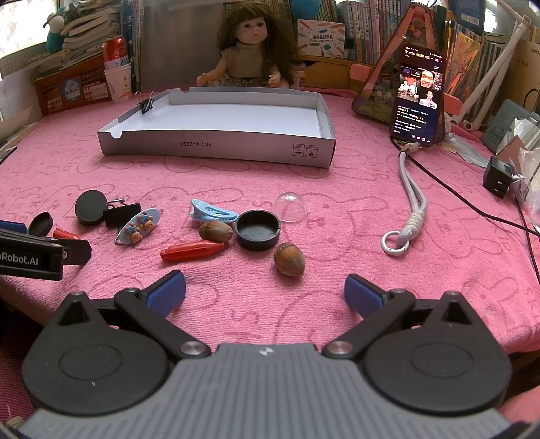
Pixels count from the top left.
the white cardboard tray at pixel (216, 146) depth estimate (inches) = 10
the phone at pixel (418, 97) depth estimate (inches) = 12
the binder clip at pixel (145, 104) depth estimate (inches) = 14
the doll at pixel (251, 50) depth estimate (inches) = 18
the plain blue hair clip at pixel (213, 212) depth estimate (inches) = 8
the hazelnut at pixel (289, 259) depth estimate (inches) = 6
